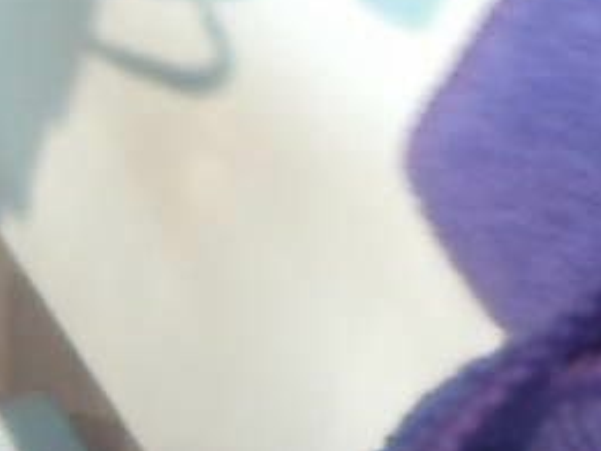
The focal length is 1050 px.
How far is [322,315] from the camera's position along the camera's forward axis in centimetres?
22.3

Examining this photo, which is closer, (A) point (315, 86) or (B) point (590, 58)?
(B) point (590, 58)

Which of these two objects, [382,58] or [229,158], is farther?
[229,158]

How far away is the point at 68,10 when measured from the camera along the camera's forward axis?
0.291m

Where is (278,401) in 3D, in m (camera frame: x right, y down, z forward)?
(-0.004, 0.038, 0.239)

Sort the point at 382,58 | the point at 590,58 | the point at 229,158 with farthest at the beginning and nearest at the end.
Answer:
the point at 229,158 > the point at 382,58 > the point at 590,58

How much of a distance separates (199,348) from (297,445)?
1.55 inches

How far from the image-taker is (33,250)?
325mm

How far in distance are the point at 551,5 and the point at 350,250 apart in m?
0.097

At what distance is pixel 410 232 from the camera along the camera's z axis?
0.198m

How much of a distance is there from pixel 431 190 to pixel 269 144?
0.088 meters

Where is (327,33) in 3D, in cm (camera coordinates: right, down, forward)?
(0.5, -3.8, 20.9)

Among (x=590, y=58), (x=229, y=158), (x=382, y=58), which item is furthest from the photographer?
(x=229, y=158)

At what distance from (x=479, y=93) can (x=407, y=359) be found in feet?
0.267

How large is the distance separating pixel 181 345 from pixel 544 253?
14.5cm

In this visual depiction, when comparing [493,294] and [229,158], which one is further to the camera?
[229,158]

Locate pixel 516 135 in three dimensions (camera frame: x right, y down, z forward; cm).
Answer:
(2.8, -1.1, 13.4)

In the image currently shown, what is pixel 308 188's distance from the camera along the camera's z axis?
221 mm

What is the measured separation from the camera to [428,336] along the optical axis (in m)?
0.198

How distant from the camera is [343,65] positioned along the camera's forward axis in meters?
0.207

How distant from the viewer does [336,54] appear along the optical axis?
208 mm

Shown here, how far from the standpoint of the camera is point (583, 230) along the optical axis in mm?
134

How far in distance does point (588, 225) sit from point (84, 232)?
191mm
